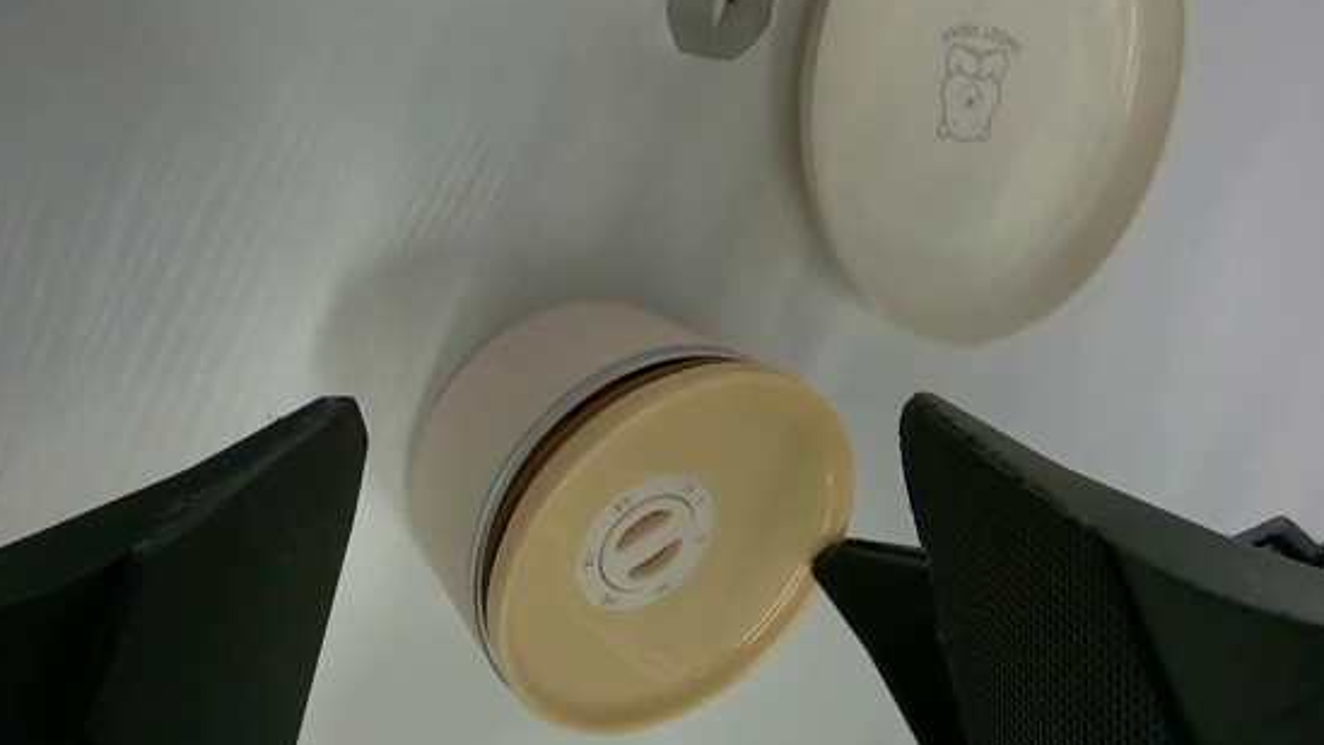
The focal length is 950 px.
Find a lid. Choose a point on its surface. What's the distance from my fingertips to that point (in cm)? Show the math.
Where the fingertips would meet: at (623, 419), depth: about 14.9 cm
Lid: at (662, 543), depth: about 25.5 cm
Forward = object depth - fingertip depth = 25.5 - 14.9 = 10.6 cm
Right of the fingertips: about 1.1 cm
Down from the fingertips: about 4.7 cm
Distance = sqrt(forward^2 + right^2 + down^2) = sqrt(10.6^2 + 1.1^2 + 4.7^2) = 11.6 cm
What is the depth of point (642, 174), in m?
0.30
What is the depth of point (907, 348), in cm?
38.7
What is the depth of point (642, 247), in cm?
31.2
